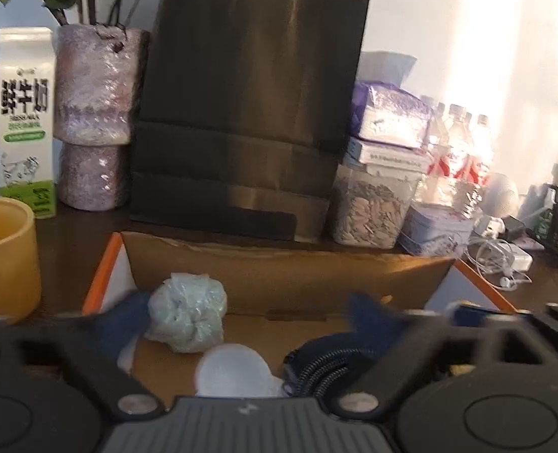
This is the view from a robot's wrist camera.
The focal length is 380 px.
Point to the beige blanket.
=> This photo doesn't show any beige blanket.
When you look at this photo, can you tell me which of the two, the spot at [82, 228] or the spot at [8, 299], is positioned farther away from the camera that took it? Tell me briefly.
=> Looks like the spot at [82, 228].
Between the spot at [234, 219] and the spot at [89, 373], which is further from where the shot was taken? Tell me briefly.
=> The spot at [234, 219], it's more distant.
